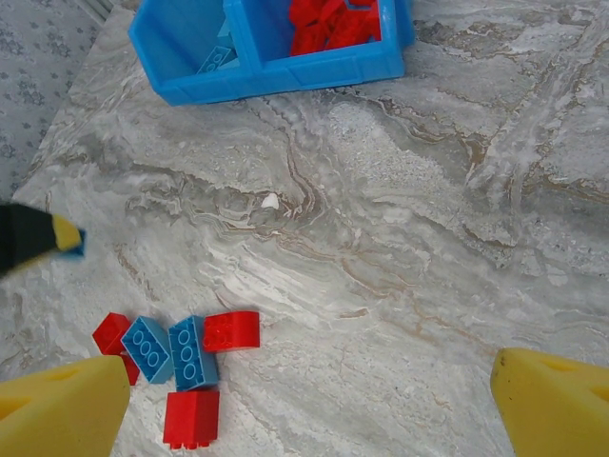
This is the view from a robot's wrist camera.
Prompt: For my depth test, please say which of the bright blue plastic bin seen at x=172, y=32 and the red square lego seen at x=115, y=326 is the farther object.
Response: The bright blue plastic bin

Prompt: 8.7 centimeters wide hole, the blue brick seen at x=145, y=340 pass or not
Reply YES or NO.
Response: YES

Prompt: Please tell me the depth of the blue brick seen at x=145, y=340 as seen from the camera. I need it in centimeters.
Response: Approximately 36.2 centimeters

